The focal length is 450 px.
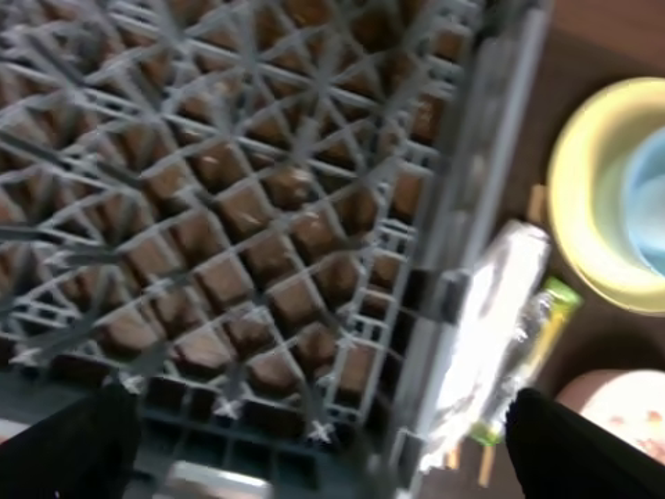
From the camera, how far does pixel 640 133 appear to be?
1.212 ft

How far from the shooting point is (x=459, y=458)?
0.352 metres

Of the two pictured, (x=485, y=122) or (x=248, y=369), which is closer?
(x=485, y=122)

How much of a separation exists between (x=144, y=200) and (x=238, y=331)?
11.5 cm

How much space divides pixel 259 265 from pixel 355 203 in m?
0.085

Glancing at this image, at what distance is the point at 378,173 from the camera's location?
33.2 centimetres

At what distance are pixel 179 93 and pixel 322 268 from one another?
0.159 metres

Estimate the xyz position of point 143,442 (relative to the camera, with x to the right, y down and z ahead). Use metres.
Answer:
(-0.118, 0.120, 0.275)

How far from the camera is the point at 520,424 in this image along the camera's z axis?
0.092 metres

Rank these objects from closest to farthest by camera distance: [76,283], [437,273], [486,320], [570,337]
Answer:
1. [437,273]
2. [76,283]
3. [486,320]
4. [570,337]

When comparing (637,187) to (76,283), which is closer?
(76,283)

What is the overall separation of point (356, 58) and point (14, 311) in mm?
298

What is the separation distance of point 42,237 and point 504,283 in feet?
1.078

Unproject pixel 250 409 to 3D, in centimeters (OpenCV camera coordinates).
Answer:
(-6.0, 11.6, 32.4)

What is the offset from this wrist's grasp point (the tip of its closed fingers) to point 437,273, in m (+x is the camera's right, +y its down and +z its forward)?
(0.068, -0.019, 0.187)

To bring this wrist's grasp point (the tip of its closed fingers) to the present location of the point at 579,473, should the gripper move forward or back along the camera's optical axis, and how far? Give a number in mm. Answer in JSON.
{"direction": "back", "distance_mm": 24}

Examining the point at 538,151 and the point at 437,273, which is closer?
the point at 437,273

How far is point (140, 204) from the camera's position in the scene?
0.312 meters

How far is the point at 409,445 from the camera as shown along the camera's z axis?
0.260 m

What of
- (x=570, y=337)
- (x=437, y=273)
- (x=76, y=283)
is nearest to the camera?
(x=437, y=273)

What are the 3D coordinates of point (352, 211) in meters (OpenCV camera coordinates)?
(0.015, -0.029, 0.339)

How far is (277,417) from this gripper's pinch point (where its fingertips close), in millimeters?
252

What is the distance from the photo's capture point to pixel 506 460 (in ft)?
1.172

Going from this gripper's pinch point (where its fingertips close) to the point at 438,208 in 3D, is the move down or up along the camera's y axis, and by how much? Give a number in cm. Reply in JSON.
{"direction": "up", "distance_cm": 6.1}

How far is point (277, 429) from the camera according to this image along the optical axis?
0.328 m

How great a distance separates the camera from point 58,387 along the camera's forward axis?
0.303m

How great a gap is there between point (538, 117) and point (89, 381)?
0.395 metres
